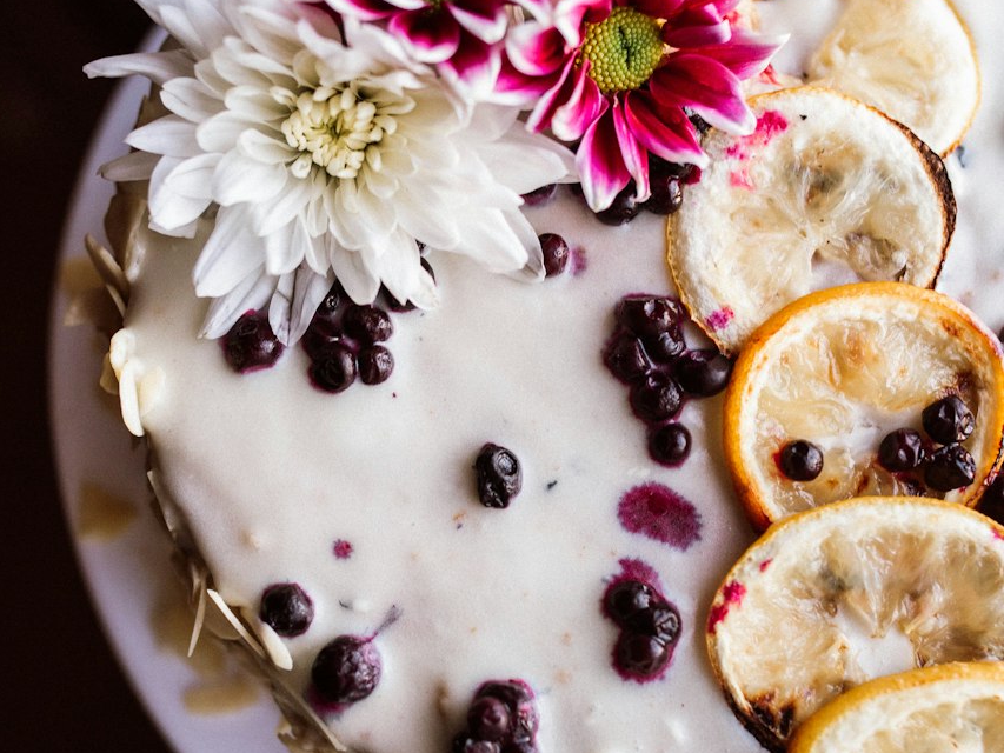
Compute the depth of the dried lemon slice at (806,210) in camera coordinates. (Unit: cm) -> Estimated at 44.3 centimeters.
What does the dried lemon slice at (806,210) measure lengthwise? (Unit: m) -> I'd put the dried lemon slice at (806,210) at 0.060 meters.
